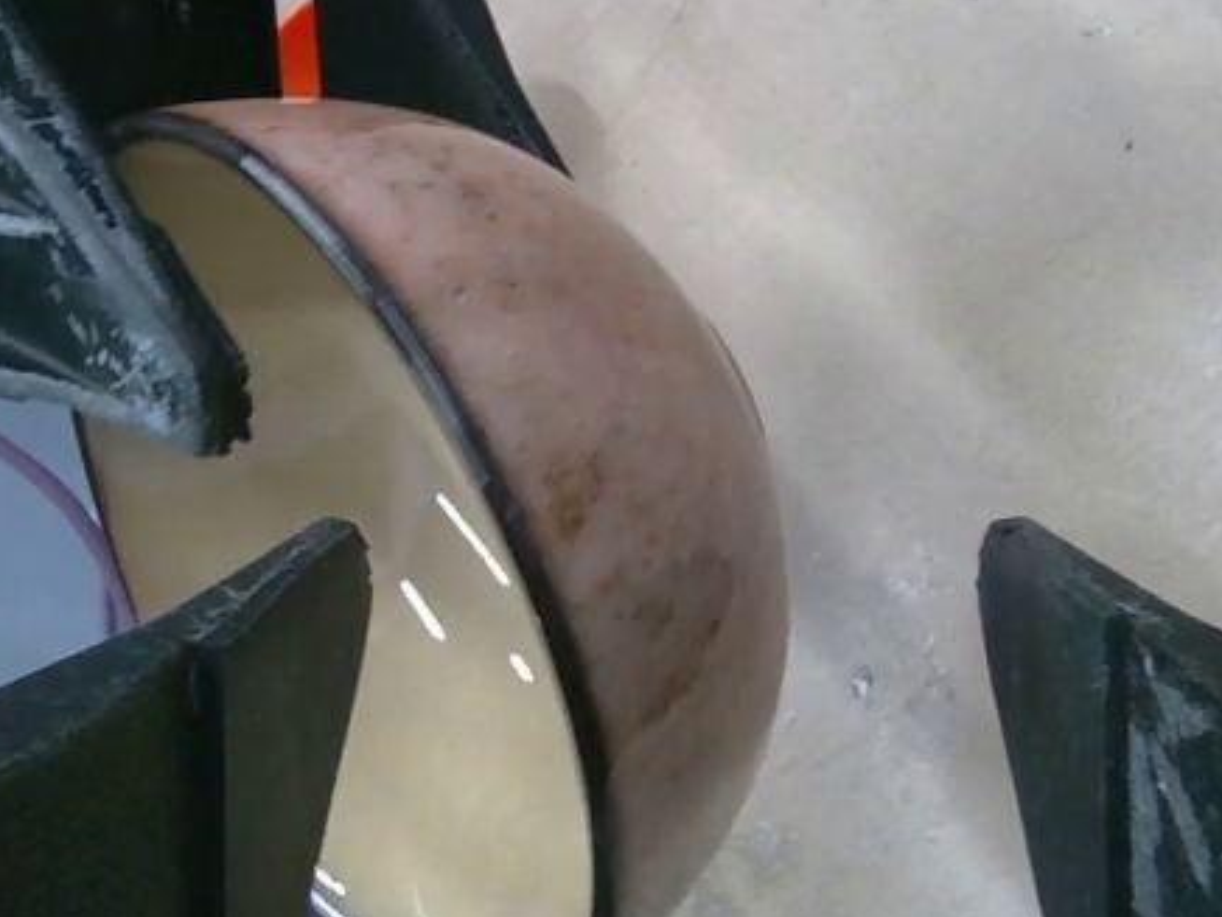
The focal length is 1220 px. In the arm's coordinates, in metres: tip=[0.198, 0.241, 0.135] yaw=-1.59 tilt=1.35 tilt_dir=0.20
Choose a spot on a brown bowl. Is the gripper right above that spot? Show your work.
Brown bowl: pixel (503, 410)
Spot straight below the gripper: (1133, 658)
Offset right in the picture ≈ 0.015 m (as if seen from straight overhead; perspective puts the point's pixel left of the landing spot)
Offset up in the picture ≈ 0.002 m
Picture right, in the arm's axes = (cos(yaw), sin(yaw)) = (cos(-1.59), sin(-1.59)) = (-0.019, -1.000)
Picture up, in the arm's axes = (-sin(yaw), cos(yaw)) = (1.000, -0.019)
Move = offset right × picture right + offset up × picture up = 0.015 × (-0.019, -1.000) + 0.002 × (1.000, -0.019) = (0.002, -0.015) m
New position = tip + move = (0.198, 0.241) + (0.002, -0.015) = (0.200, 0.226) m
Length of the move = √(0.002² + (-0.015)²) = 0.015 m
Lined up (within 0.02 m)? 0.015 < 0.02, so yes
